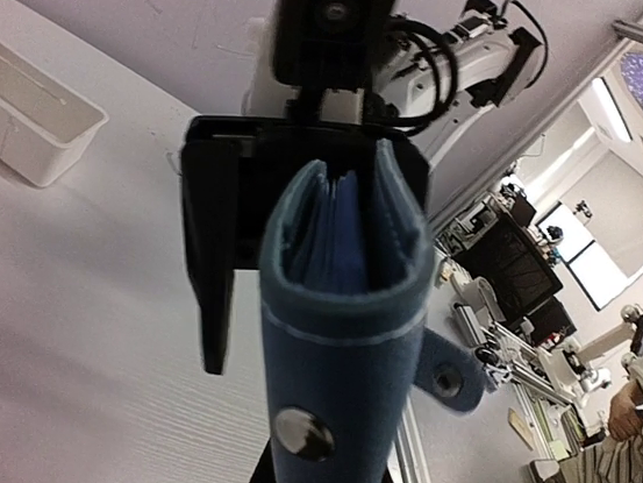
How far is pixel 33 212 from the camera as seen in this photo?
0.29 m

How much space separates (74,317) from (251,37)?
1.814 ft

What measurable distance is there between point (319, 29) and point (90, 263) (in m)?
0.29

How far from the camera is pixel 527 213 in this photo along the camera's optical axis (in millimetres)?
2921

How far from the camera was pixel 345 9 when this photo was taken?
115mm

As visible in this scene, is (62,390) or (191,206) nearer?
(191,206)

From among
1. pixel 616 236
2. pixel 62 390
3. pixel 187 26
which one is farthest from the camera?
pixel 616 236

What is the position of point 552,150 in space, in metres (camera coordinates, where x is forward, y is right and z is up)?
(4.926, 3.306, 1.293)

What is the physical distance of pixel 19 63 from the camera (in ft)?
1.02

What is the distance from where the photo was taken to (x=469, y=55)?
33.1cm

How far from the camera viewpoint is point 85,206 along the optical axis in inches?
13.60

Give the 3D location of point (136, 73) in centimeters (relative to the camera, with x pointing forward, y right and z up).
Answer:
(59.5, -31.9, 28.9)

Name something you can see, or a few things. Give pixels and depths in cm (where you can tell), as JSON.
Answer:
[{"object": "long white tray", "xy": [22, 114]}, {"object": "round metal snap", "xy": [304, 432], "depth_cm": 4.7}]

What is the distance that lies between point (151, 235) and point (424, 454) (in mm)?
398

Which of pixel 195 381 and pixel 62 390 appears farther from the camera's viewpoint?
pixel 195 381

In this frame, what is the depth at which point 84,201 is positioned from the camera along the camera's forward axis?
0.35 metres

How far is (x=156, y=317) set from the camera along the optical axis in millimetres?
326

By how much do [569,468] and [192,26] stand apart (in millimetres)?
1340
